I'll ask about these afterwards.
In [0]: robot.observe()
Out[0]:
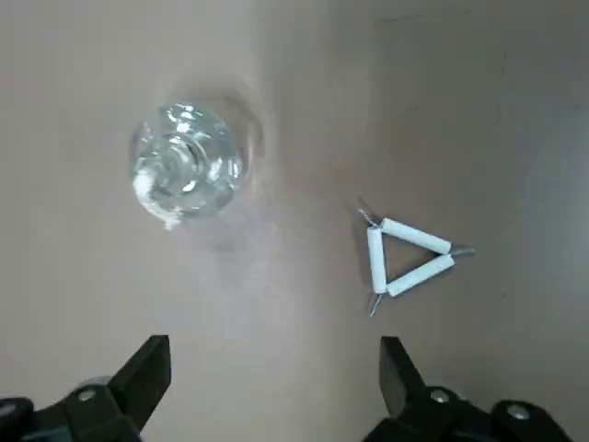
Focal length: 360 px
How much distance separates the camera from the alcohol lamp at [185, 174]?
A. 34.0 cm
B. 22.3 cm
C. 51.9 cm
B
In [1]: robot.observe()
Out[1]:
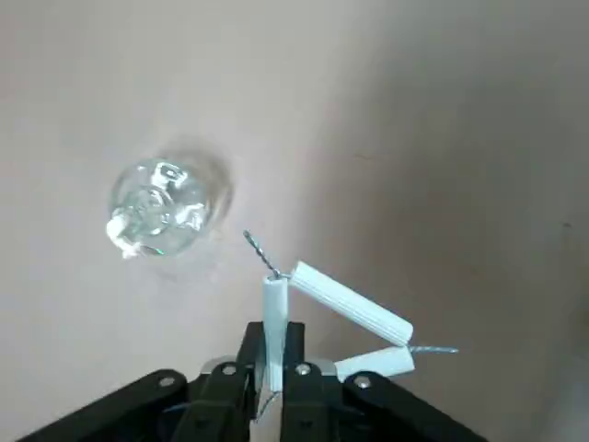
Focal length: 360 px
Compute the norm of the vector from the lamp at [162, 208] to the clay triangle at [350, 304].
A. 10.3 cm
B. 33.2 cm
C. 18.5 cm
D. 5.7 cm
C
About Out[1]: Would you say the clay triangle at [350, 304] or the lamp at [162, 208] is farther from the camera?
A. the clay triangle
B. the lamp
B
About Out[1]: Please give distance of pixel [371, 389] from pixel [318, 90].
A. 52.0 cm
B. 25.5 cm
B
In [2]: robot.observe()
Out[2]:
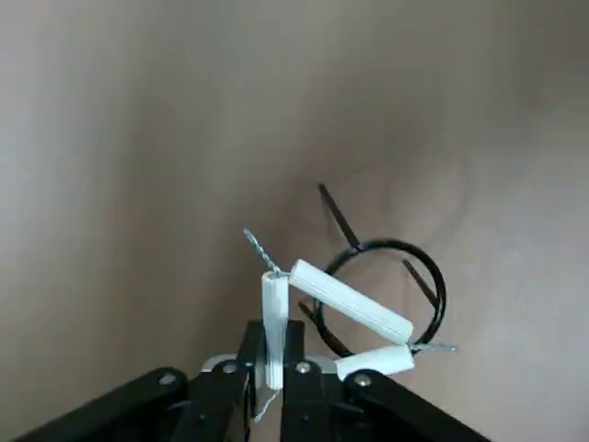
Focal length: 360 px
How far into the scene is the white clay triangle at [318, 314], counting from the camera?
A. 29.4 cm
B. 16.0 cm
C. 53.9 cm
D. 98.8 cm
A
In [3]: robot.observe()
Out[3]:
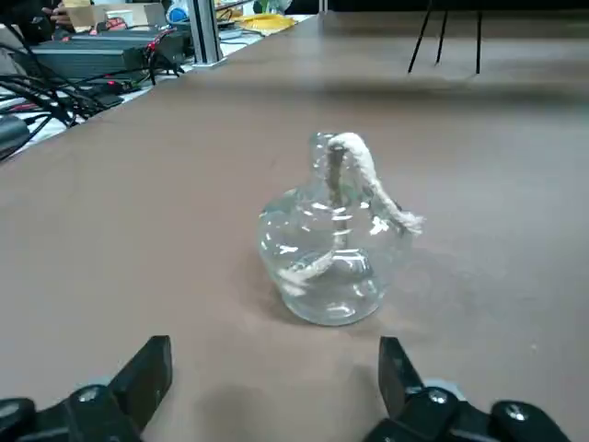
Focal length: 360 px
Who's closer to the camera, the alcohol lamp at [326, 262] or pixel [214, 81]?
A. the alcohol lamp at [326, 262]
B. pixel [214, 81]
A
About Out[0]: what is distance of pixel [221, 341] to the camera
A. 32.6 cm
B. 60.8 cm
A
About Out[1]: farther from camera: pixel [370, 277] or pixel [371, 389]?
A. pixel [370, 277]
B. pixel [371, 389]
A
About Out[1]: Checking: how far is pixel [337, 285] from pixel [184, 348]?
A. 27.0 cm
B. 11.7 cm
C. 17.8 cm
A
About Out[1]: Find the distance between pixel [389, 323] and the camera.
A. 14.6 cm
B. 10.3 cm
A
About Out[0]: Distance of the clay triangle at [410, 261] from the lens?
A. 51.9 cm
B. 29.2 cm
B
